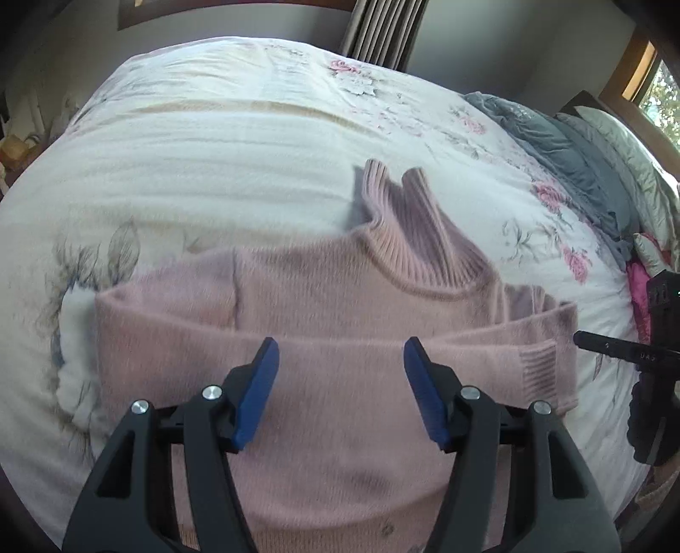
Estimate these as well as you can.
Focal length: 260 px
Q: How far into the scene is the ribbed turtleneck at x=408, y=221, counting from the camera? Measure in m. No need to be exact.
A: Looks like 0.26 meters.
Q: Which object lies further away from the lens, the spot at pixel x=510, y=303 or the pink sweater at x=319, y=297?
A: The spot at pixel x=510, y=303.
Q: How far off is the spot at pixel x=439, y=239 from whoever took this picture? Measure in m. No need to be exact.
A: I'd estimate 0.25 meters.
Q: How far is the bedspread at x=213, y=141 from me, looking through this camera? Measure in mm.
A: The camera is 237 millimeters from the bedspread at x=213, y=141.
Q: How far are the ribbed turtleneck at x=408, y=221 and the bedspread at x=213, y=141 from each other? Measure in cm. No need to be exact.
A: Estimated: 23 centimeters.
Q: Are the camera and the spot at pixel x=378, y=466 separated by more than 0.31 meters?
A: no
